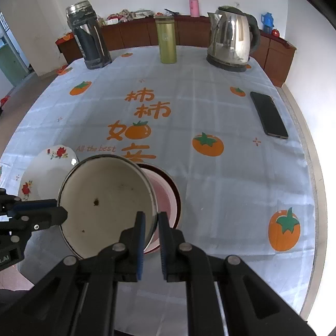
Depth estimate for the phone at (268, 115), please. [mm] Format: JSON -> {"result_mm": 341}
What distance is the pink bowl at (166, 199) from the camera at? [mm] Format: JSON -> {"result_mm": 205}
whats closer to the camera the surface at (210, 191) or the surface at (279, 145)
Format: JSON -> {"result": "surface at (210, 191)"}
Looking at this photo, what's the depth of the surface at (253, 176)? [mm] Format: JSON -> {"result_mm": 272}
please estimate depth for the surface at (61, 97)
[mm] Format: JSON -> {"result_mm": 452}
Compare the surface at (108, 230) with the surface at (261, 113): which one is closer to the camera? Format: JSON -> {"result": "surface at (108, 230)"}
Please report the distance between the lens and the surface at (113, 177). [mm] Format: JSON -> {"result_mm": 169}
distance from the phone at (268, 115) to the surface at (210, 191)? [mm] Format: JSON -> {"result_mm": 279}
